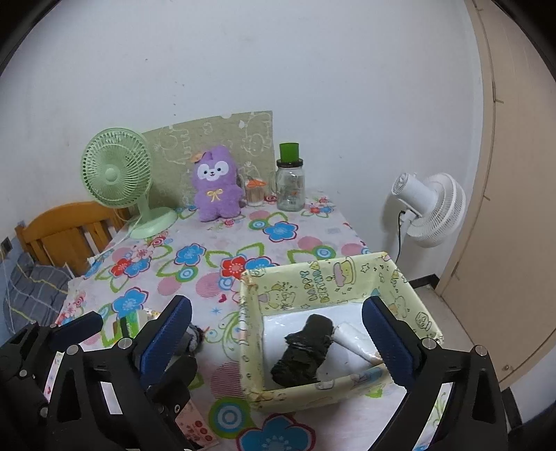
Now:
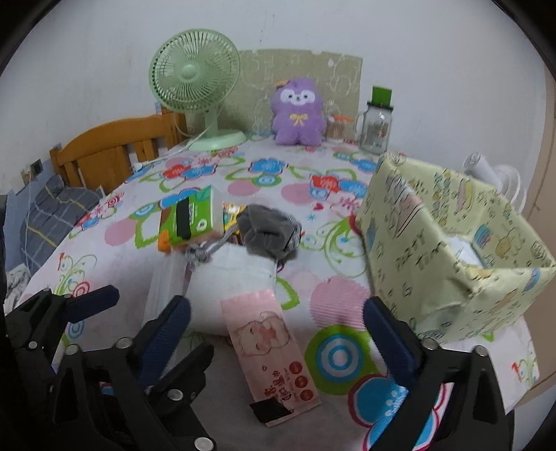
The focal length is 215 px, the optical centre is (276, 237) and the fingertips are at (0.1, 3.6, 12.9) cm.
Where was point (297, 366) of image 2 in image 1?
[199, 423]
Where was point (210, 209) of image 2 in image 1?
[138, 327]
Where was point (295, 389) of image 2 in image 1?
[201, 435]
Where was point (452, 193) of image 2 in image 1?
[326, 277]
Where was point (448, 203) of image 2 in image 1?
[324, 286]
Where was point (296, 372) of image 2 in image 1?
[199, 426]
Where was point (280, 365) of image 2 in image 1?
[189, 422]
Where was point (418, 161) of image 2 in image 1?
[279, 266]
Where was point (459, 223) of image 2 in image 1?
[346, 294]
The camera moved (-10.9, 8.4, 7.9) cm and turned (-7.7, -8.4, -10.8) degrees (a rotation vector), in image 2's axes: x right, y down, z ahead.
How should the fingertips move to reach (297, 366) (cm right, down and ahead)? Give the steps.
Match in image 1: (199, 423)
Lens distortion: too large to triangulate
Depth by eye ≈ 12.0 cm
Right of the camera ≈ 1.4 cm
Down from the camera ≈ 8.3 cm
Offset = (right, down, depth) - fingertips = (1.4, 8.3, 12.0) - (0.1, 3.6, 12.9) = (1.3, 4.7, -0.9) cm
Between the fingers? no
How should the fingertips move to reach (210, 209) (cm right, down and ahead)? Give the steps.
Match in image 1: (138, 327)
Lens distortion: too large to triangulate
Depth by eye ≈ 18.8 cm
Right of the camera ≈ -6.0 cm
Down from the camera ≈ -2.6 cm
Offset = (right, down, depth) - fingertips = (-6.0, -2.6, 18.8) - (0.1, 3.6, 12.9) = (-6.1, -6.2, 5.9) cm
Between the fingers? no
